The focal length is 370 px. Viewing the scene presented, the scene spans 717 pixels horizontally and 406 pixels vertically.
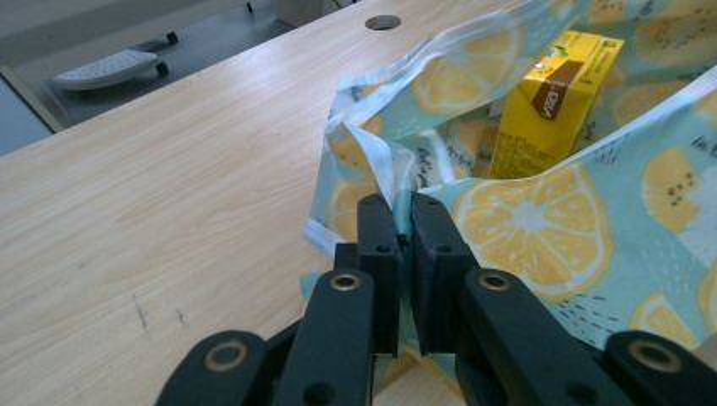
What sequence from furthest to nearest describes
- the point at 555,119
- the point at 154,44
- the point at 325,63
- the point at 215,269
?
the point at 154,44, the point at 325,63, the point at 215,269, the point at 555,119

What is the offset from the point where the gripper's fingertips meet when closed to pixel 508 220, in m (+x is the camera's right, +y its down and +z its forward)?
(0.040, -0.002, 0.008)

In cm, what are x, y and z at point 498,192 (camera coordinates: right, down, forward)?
(4.8, -0.4, 12.6)

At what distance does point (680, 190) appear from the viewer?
11.0 centimetres

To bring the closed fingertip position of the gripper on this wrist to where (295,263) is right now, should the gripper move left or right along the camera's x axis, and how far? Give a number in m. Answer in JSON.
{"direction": "left", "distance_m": 0.054}

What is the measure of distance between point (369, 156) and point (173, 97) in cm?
38.3

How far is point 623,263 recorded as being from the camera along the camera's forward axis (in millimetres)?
111

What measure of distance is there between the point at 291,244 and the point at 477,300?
0.212m

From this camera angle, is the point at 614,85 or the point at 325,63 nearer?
the point at 614,85

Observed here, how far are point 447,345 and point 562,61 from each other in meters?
0.175

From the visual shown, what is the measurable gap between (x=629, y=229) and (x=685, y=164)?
25 millimetres

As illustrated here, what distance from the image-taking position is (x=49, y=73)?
111.7 centimetres

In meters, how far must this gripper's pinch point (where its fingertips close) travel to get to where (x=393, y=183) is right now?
0.014

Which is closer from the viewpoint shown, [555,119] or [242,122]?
[555,119]

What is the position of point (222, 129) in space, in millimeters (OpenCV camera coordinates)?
(-137, -74, 368)

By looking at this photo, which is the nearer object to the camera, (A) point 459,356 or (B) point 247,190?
(A) point 459,356

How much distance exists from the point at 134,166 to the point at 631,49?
0.394m

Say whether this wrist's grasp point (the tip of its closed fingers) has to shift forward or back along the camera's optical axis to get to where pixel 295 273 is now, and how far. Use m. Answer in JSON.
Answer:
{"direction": "forward", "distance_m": 0.135}

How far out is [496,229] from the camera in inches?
4.75

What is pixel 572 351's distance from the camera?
0.052 meters

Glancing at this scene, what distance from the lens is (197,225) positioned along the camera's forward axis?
286mm

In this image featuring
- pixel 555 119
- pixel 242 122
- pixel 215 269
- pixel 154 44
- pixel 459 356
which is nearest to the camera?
pixel 459 356

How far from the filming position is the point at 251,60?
0.461 metres

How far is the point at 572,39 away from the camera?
0.206 m

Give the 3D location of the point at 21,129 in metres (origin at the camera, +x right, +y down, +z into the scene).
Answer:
(-0.999, -0.219, 1.078)

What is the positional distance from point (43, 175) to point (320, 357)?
0.422 metres

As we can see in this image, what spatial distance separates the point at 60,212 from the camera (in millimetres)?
311
